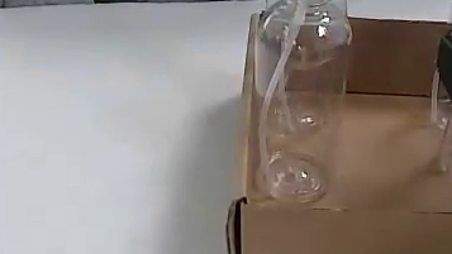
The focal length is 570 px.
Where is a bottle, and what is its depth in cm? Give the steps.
Pixel: (304, 30)
Edge pixels: (259, 28), (351, 39)
Apparent span = sqrt((351 - 259)^2 + (39 - 28)^2) = 93 px
True span: about 4.6 cm
Distance = focal length * true span / apparent span = 570 * 4.6 / 93 = 28.2 cm
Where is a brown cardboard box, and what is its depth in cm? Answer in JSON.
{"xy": [398, 226], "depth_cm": 25.1}
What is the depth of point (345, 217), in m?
0.247
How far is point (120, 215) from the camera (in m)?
0.320
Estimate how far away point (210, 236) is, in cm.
31.1
